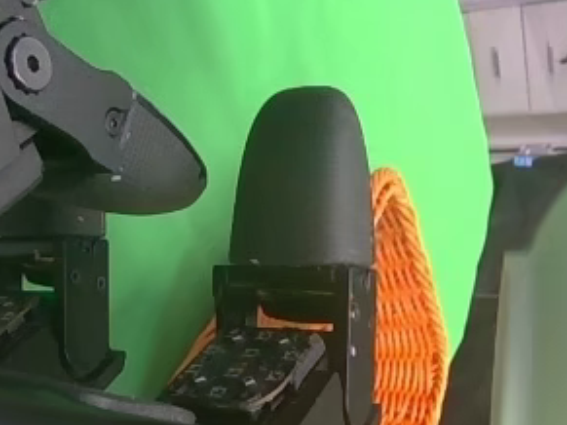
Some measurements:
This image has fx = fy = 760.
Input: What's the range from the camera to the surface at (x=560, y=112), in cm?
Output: Maybe 222.4 centimetres.
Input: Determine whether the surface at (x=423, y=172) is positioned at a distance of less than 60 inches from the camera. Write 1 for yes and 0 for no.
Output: 1
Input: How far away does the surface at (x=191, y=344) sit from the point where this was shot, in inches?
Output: Close to 15.9 inches.
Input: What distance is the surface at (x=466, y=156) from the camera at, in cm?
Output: It's about 84.0 centimetres away.
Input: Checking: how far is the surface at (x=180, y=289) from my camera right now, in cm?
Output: 40.0 centimetres.
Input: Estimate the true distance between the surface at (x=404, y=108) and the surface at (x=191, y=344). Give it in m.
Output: I'd say 0.365 metres.
